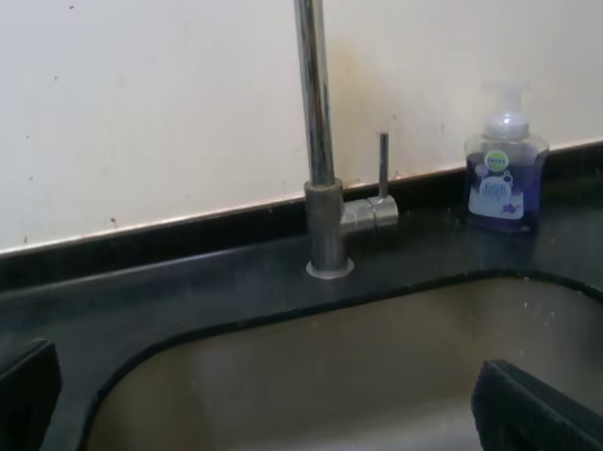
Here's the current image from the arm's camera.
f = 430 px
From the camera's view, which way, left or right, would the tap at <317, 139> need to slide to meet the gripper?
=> Left.
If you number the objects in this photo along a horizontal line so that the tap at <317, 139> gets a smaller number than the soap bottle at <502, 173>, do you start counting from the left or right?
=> Left.
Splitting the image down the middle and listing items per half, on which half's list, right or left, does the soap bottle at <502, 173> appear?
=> Right.
